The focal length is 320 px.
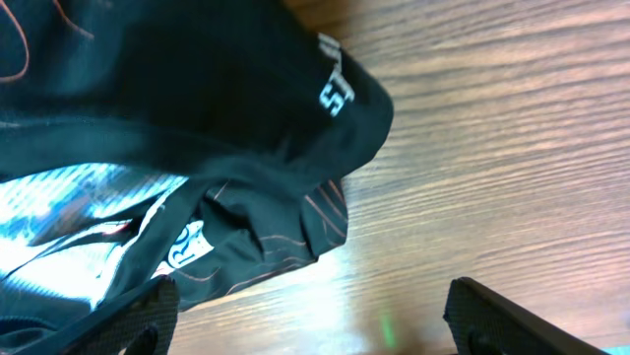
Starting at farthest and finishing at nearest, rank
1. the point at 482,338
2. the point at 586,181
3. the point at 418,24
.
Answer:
the point at 586,181 > the point at 418,24 > the point at 482,338

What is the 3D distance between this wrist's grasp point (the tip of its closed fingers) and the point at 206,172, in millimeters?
58

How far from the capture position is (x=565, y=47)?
13.9cm

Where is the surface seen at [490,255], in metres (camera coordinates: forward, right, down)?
(0.241, 0.136, 0.060)

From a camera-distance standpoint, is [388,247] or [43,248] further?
[388,247]

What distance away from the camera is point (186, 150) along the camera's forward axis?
0.110m

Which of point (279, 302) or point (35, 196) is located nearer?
point (35, 196)

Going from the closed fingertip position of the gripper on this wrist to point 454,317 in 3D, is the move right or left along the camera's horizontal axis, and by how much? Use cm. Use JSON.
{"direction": "right", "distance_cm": 4.1}

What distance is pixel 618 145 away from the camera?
17.8 cm

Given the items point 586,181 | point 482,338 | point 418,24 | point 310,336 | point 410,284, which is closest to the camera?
point 482,338

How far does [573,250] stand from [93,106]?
31.7 centimetres

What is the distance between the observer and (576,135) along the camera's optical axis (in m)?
0.171

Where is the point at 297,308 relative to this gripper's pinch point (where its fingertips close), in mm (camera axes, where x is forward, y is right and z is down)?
(176, -12, 77)

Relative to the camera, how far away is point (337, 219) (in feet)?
0.554

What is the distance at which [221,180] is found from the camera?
0.145 m

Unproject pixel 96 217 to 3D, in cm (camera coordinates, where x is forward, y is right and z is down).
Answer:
(12.9, -8.7, 1.7)

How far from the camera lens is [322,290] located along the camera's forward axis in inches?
10.03

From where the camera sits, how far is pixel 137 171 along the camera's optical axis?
0.393ft

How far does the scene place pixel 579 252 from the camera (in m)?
0.247

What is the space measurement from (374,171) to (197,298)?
12.9 centimetres

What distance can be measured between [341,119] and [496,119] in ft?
0.327

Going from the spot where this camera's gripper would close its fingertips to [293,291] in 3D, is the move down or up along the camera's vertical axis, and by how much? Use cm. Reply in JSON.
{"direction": "down", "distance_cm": 5.6}

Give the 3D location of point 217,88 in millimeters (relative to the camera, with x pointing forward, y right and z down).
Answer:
(105, -31, -29)

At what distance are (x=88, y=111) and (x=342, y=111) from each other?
0.267 ft

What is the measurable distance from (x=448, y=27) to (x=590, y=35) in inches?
2.52

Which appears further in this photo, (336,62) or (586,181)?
(586,181)

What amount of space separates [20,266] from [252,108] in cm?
13.3
